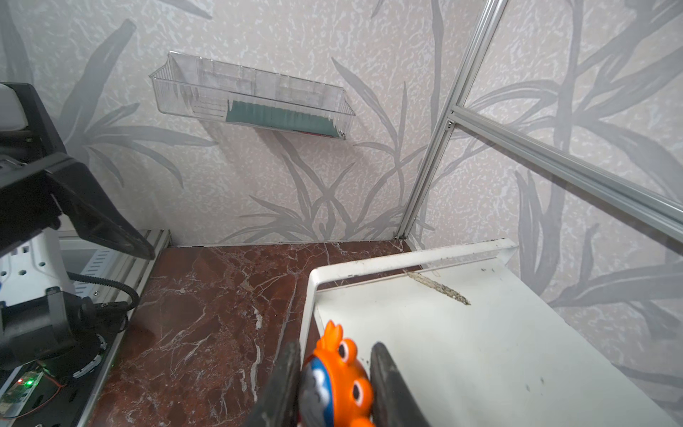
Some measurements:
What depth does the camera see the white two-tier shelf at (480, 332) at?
0.174 meters
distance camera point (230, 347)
0.458 meters
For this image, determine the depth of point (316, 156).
0.643 meters
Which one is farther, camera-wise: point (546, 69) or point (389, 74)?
Point (389, 74)
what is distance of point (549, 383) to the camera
0.154 meters
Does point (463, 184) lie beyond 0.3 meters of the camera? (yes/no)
Yes
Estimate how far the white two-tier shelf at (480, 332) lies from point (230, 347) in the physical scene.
0.442 meters
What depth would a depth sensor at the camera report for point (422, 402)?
0.133 meters
